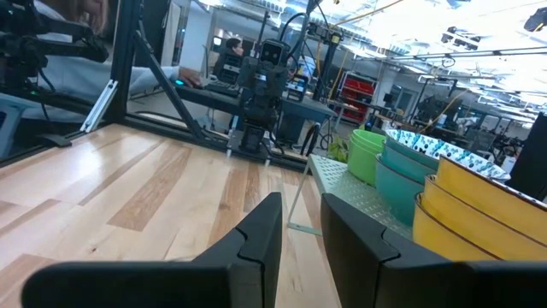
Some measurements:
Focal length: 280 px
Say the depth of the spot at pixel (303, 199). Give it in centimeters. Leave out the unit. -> 62.2
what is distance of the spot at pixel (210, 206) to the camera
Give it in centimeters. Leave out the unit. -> 47.7
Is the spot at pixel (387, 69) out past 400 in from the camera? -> No.
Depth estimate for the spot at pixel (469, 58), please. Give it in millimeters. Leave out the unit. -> 4546
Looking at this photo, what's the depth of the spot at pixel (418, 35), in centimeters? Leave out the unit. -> 455.7
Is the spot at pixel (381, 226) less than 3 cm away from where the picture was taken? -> No.
